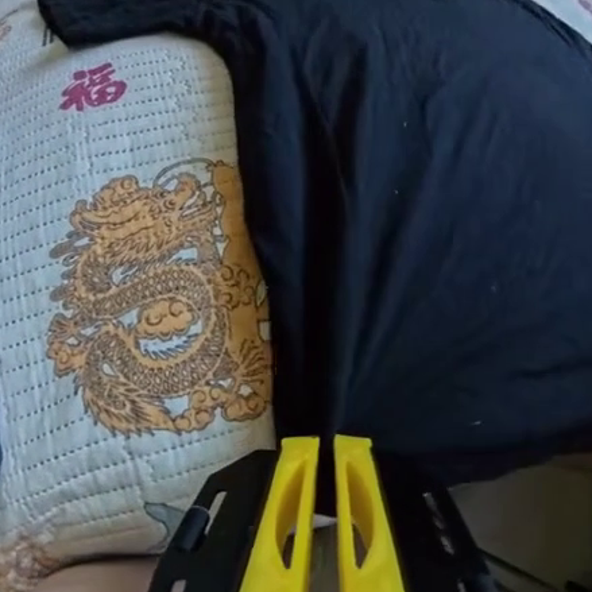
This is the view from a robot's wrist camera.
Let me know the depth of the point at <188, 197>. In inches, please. 9.8 inches.
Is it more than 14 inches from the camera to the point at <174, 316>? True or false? False.
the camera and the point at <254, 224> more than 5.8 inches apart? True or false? True.
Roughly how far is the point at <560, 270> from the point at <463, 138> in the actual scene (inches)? 5.4 inches.
